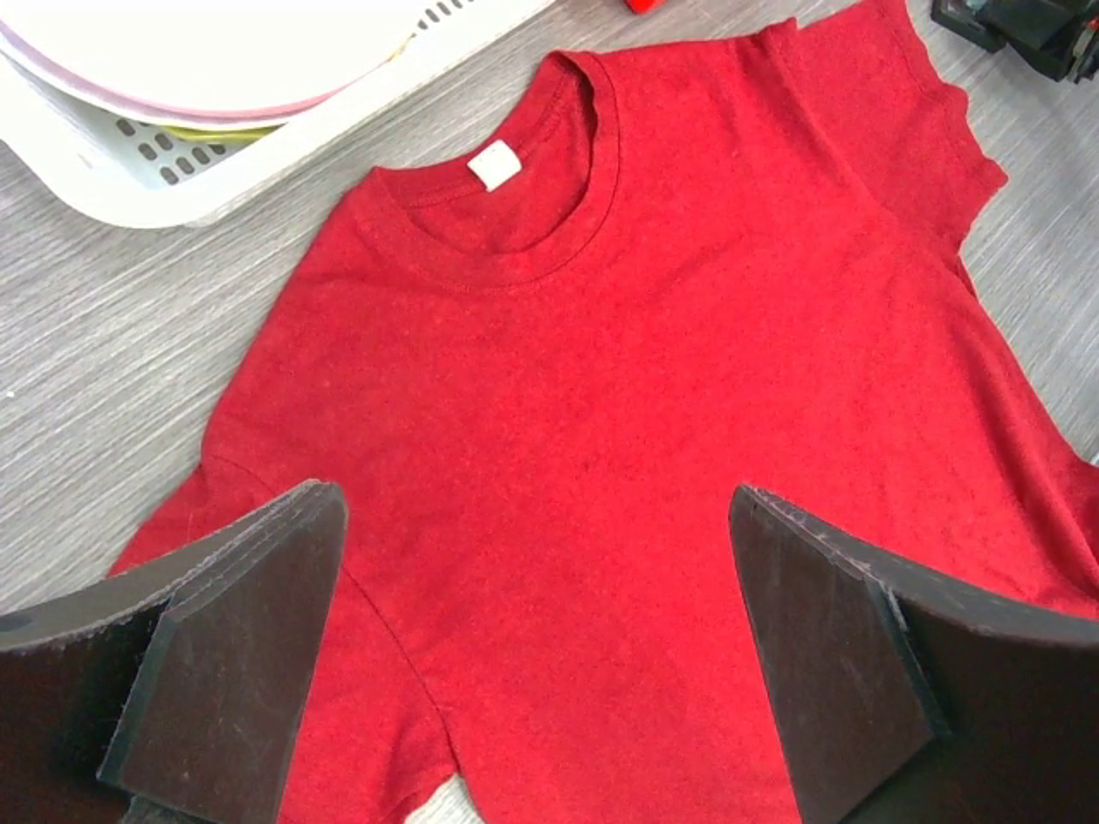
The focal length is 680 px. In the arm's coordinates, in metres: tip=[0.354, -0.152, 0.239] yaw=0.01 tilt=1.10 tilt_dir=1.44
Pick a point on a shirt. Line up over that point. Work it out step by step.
Shirt: pixel (711, 296)
Going straight down, the gripper lands at: (424, 532)
Offset right in the image ≈ 0.176 m
Offset up in the image ≈ 0.151 m
Image right, in the arm's axes = (cos(yaw), sin(yaw)) = (cos(0.01), sin(0.01)) = (1.000, 0.010)
Image up, in the arm's axes = (-sin(yaw), cos(yaw)) = (-0.010, 1.000)
Move = offset right × image right + offset up × image up = 0.176 × (1.000, 0.010) + 0.151 × (-0.010, 1.000) = (0.174, 0.153) m
Goal = tip + move = (0.354, -0.152) + (0.174, 0.153) = (0.528, 0.001) m
Distance to move = √(0.174² + 0.153²) = 0.232 m
Already lined up (within 0.02 m)? 0.232 ≥ 0.02, so no
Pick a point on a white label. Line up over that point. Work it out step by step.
White label: pixel (498, 163)
Going straight down, the gripper lands at: (424, 532)
Offset right in the image ≈ 0.033 m
Offset up in the image ≈ 0.213 m
Image right, in the arm's axes = (cos(yaw), sin(yaw)) = (cos(0.01), sin(0.01)) = (1.000, 0.010)
Image up, in the arm's axes = (-sin(yaw), cos(yaw)) = (-0.010, 1.000)
Move = offset right × image right + offset up × image up = 0.033 × (1.000, 0.010) + 0.213 × (-0.010, 1.000) = (0.031, 0.213) m
Goal = tip + move = (0.354, -0.152) + (0.031, 0.213) = (0.385, 0.061) m
Distance to move = √(0.031² + 0.213²) = 0.215 m
Already lined up (within 0.02 m)? 0.215 ≥ 0.02, so no
